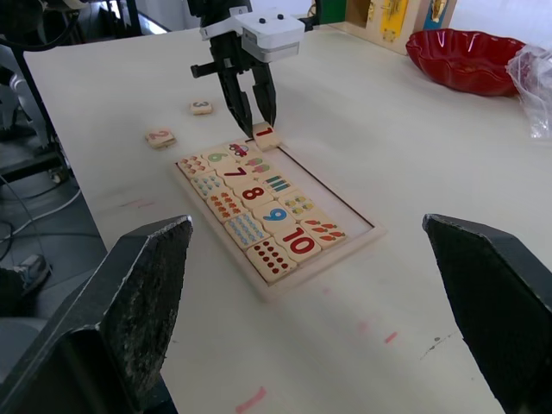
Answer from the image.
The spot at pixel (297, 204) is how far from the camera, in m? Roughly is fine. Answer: 0.31 m.
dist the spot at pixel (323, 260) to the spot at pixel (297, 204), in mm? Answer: 65 mm.
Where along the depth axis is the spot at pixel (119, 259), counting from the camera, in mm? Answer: 67 mm.
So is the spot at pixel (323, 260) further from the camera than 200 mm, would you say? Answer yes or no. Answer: Yes.
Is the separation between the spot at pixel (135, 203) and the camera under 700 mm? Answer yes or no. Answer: Yes.
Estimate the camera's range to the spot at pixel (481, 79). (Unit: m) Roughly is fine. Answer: 0.47 m.
